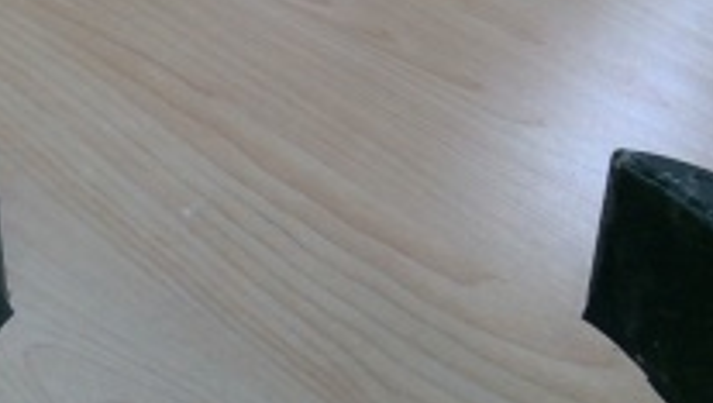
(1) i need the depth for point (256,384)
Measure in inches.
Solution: 8.9 in
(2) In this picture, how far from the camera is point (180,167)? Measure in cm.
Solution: 27.3 cm
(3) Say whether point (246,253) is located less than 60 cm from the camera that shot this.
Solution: yep
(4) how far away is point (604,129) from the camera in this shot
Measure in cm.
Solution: 34.5 cm
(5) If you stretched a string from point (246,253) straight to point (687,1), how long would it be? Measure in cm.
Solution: 31.1 cm
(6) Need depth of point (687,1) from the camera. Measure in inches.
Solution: 17.1 in
